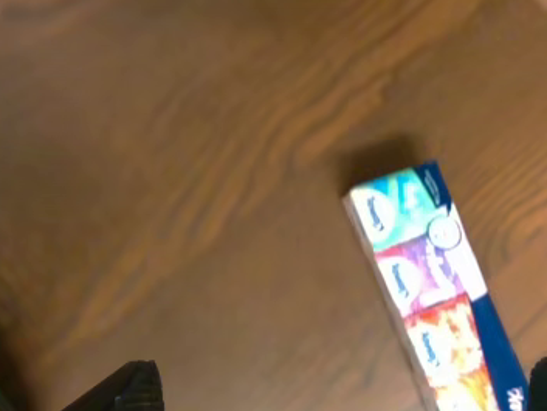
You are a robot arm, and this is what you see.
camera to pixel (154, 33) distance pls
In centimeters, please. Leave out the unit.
48.1

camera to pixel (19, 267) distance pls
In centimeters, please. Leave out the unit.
46.0

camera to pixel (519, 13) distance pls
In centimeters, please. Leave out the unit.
44.5

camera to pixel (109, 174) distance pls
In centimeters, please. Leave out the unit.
46.4

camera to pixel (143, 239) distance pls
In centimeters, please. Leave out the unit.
45.2

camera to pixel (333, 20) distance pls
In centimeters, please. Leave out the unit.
46.3

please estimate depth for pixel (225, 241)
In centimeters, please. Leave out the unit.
44.3

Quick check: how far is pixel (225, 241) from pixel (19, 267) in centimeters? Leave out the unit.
17.7

